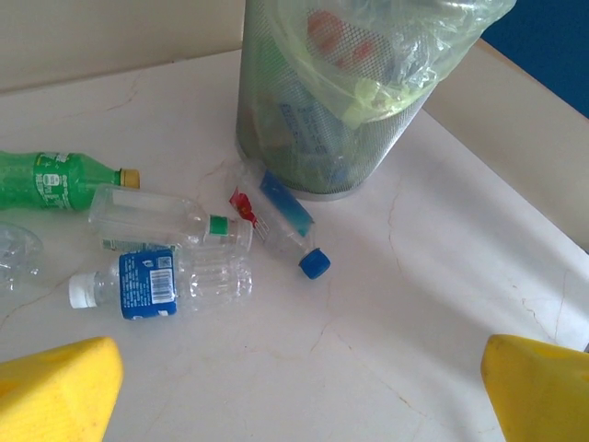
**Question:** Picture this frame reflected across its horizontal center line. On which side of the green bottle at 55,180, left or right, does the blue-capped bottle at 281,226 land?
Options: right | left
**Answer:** right

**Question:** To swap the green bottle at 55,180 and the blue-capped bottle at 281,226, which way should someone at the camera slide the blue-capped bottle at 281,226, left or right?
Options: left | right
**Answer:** left

